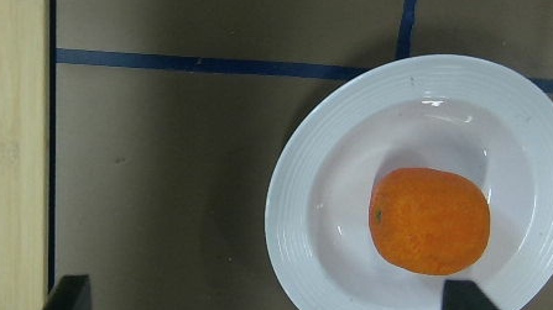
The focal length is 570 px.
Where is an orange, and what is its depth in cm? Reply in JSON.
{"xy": [428, 214], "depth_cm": 36.7}
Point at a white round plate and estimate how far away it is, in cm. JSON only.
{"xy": [453, 113], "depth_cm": 39.3}
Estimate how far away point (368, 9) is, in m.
0.388
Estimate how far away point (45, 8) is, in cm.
36.8
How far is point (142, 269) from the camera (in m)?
0.430
